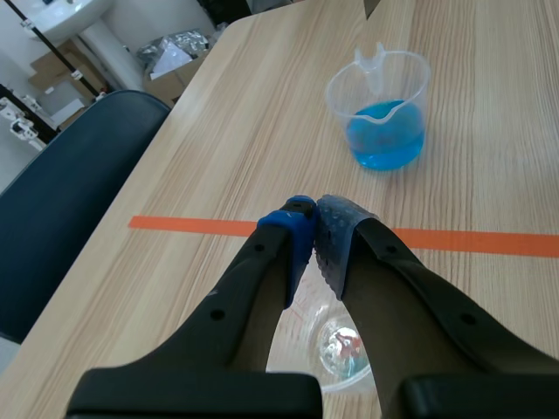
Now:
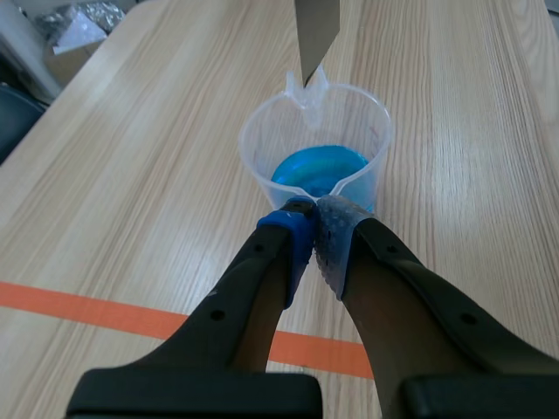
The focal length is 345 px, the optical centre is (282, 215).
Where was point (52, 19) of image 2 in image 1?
[149, 51]
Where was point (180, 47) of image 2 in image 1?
[267, 51]
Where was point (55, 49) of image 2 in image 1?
[152, 75]
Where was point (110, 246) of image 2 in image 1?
[231, 188]
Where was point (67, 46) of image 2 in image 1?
[161, 72]
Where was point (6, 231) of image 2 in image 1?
[158, 187]
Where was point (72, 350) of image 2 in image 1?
[214, 250]
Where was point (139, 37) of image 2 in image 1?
[234, 48]
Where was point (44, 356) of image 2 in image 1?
[196, 255]
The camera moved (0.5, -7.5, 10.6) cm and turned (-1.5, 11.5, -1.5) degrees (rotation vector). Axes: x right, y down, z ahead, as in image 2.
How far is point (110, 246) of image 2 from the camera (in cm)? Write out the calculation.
In image 1: (231, 188)
Lens distortion: small
With the camera's turn undone = (231, 188) rotated by (1.5, -11.5, 1.5) degrees = (158, 175)
Disparity in y = 175 - 246 = -71 px
Pixels from centre = 175 - 215 = -40 px
Depth = (focal length * move down - pixels from centre * move ahead) / disparity = (345 * (-7.5) - (-40) * 10.6) / (-71) = (-2587.5 - (-424)) / (-71) = -2163.5 / (-71) = 30.5 cm
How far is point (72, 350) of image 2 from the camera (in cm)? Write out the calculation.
In image 1: (214, 250)
Lens distortion: small
With the camera's turn undone = (214, 250) rotated by (1.5, -11.5, 1.5) degrees = (137, 240)
Disparity in y = 240 - 350 = -110 px
Pixels from centre = 240 - 215 = 25 px
Depth = (focal length * move down - pixels from centre * move ahead) / disparity = (345 * (-7.5) - 25 * 10.6) / (-110) = (-2587.5 - 265) / (-110) = -2852.5 / (-110) = 25.9 cm
